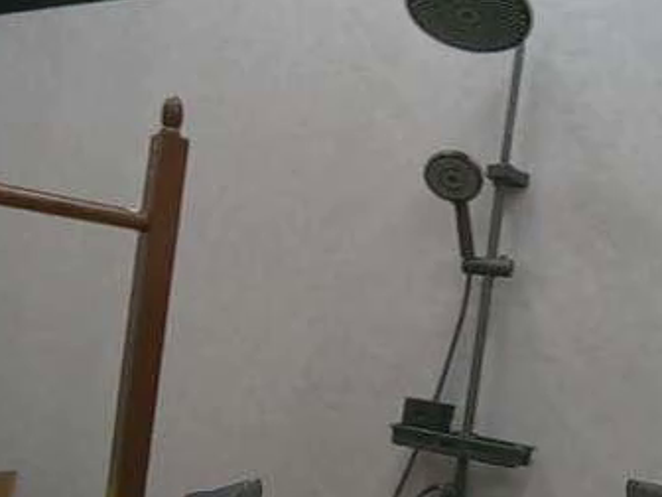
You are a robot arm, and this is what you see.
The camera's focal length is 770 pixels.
- Is the spot at pixel <548, 227> out past 9.5 ft from the camera? Write 1 for yes and 0 for no.
- 0
- Give the depth of the spot at pixel <530, 492> relative to the camera.
- 4.8 ft
- depth from camera for the spot at pixel <188, 91>
- 7.1 ft
